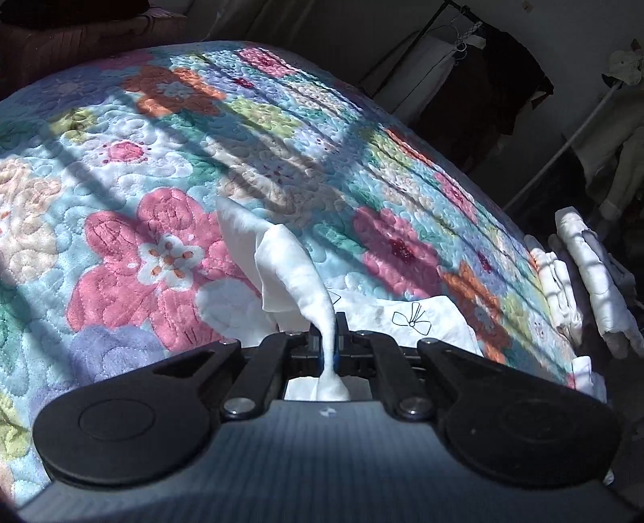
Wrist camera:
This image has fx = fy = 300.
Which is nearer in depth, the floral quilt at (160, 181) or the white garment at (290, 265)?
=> The white garment
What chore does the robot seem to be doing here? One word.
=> Folding
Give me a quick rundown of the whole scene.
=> A black two-jaw gripper is pinching a piece of white cloth over a bed covered with a colorful floral quilt. Sunlight and shadows fall across the bed, and rolled or folded white fabric sits along its right edge. Clothes hang on a rack in the dim background.
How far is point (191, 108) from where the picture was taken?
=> About 14in
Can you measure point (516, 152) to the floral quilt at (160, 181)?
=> About 53in
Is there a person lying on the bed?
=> No, nobody's on it.
